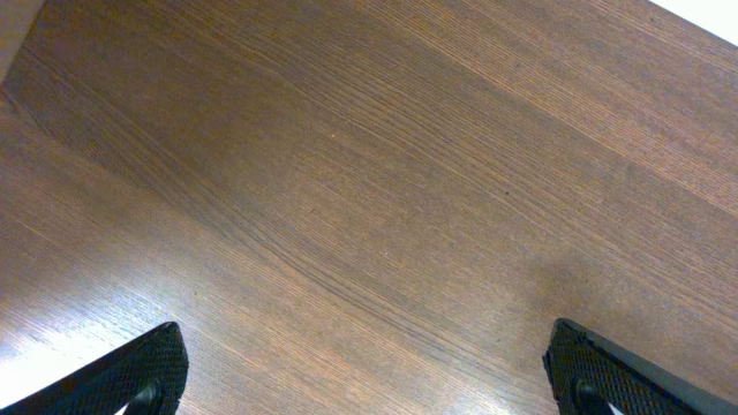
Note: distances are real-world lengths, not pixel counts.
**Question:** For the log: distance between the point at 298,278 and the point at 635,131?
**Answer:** 37.7 centimeters

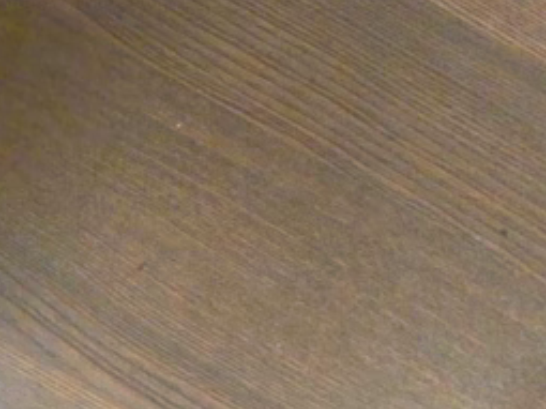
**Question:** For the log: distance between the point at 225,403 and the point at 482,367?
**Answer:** 14.3 centimeters

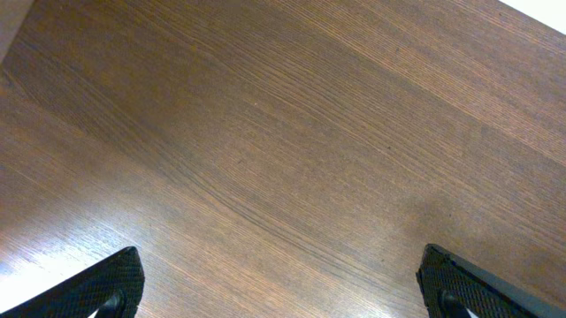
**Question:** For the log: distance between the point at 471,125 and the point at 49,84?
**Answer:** 58.3 centimeters

